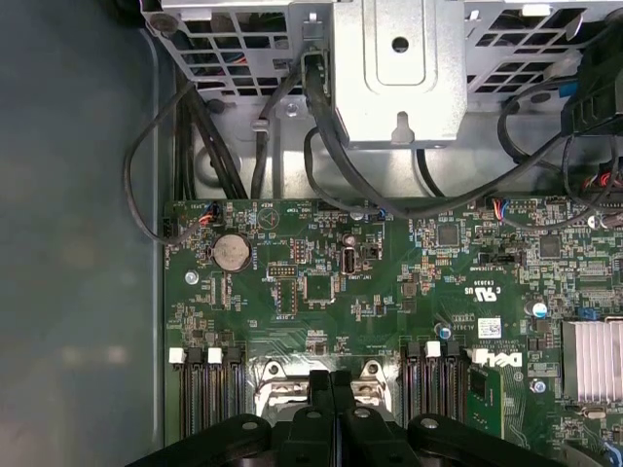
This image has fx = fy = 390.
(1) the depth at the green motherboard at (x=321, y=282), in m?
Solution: Roughly 0.219 m.
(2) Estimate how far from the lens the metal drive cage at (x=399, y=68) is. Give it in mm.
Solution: Looks like 140 mm.
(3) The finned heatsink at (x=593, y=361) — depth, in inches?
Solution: Maybe 8.1 in.
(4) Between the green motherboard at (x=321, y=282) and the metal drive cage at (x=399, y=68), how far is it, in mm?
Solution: Somewhere around 120 mm.
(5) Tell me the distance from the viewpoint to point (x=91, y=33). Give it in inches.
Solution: Roughly 6.0 in.
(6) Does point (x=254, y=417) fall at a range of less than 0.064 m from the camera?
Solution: No.
